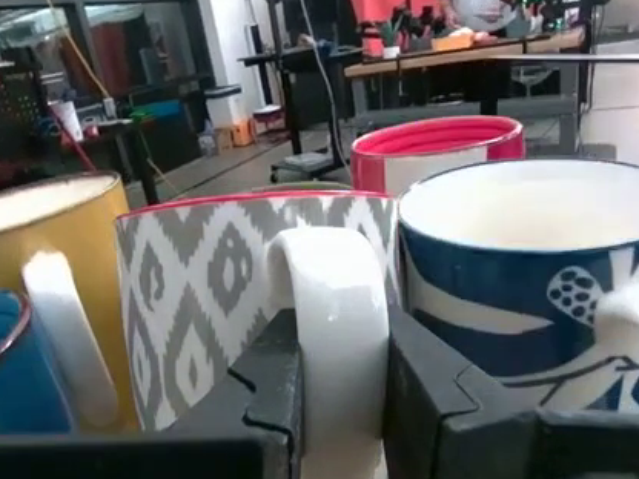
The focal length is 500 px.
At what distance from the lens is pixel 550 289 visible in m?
0.122

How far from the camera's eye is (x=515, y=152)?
0.240 metres

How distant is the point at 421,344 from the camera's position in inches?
3.40

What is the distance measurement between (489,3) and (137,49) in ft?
10.695

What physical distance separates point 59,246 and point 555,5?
13.164 feet

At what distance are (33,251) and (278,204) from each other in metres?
0.127

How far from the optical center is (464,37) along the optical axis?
359.4 centimetres

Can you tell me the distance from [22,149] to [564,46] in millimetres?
3172

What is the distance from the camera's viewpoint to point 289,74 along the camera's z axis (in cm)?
462.7

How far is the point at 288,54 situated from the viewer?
4455 millimetres

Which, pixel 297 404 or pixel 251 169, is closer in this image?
pixel 297 404

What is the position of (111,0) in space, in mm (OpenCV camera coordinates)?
(-1996, -2289, 4645)

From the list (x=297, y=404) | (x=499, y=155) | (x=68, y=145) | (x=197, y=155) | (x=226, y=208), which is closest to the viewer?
(x=297, y=404)

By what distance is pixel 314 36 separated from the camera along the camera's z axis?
4435 mm

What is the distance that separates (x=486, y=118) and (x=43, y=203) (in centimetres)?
23.3

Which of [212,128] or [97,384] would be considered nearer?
[97,384]

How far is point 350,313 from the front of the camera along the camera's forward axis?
0.288 feet

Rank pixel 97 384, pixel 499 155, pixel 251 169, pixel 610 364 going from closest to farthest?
pixel 610 364 → pixel 97 384 → pixel 499 155 → pixel 251 169

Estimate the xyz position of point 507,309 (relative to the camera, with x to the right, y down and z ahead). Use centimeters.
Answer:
(4.7, 1.8, 12.7)

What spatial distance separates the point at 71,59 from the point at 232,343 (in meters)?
4.906

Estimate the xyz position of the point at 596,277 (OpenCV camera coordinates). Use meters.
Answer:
(0.064, 0.009, 0.120)

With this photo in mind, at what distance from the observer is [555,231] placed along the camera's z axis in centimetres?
18.7

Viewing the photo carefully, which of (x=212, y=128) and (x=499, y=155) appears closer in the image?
(x=499, y=155)
